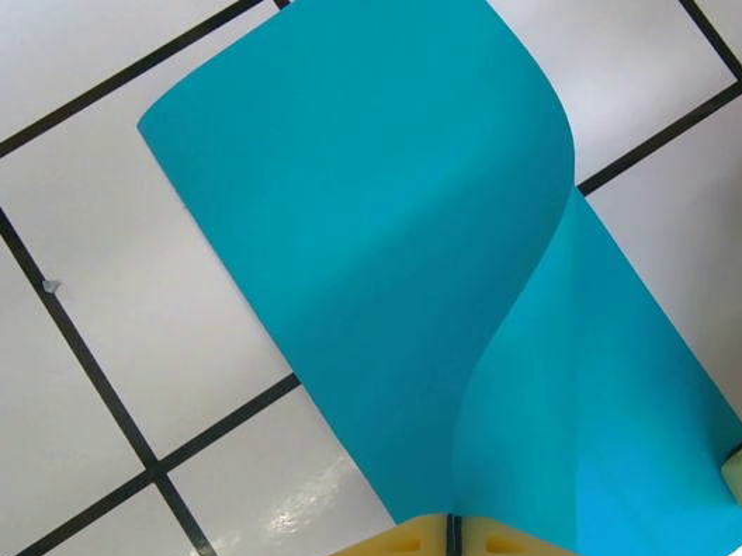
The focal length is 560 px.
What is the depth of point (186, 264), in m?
0.153
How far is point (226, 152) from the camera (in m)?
0.156
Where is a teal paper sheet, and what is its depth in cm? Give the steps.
Pixel: (370, 160)
Endpoints: (318, 406), (599, 223)
Size in the image = √((599 - 318)² + (406 - 223)²) = 335 px
Physical size ≈ 9.3 cm
Distance from the camera = focal length × physical size / size in the image = 560 × 9.3 / 335 = 15.5 cm
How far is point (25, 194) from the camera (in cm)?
15.4
